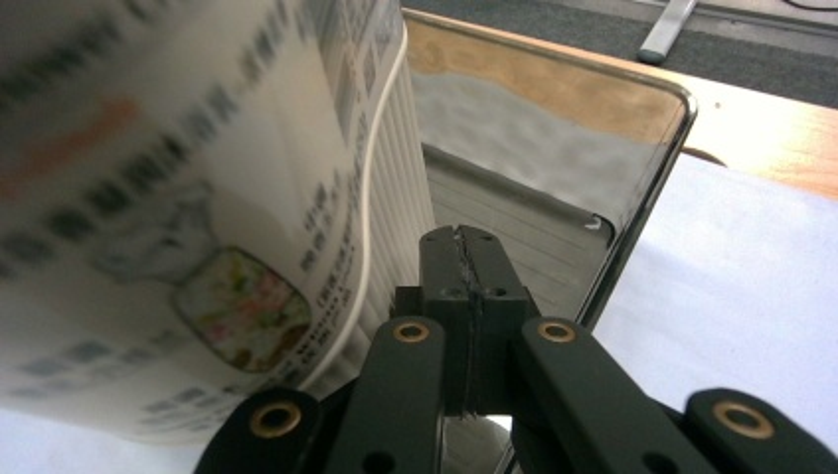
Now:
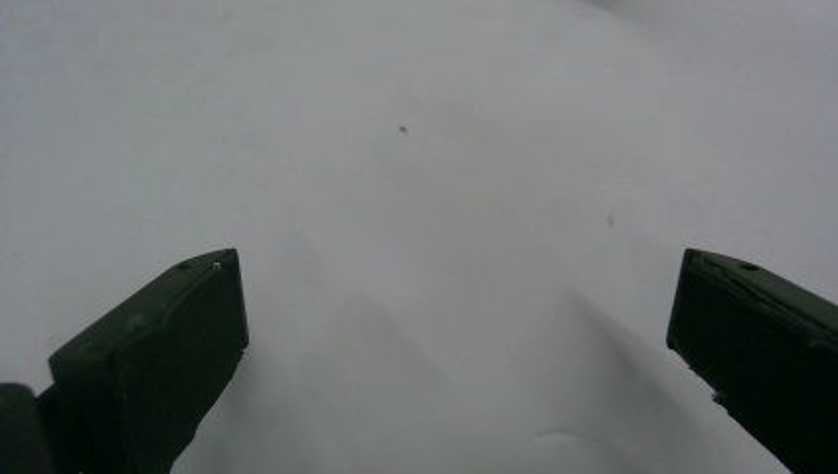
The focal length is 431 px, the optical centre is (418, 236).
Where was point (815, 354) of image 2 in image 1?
on the gripper
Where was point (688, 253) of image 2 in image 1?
on the gripper
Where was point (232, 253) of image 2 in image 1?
on the gripper
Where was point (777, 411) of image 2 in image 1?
on the gripper
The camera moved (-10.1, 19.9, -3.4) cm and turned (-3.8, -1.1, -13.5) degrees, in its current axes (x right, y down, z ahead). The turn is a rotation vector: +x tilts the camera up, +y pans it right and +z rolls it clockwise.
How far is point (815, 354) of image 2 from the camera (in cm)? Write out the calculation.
In image 1: it moves with the camera, so can't triangulate
Depth by eye ≈ 5.9 cm
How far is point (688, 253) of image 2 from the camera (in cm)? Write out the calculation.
In image 1: it moves with the camera, so can't triangulate
Depth by eye ≈ 8.1 cm
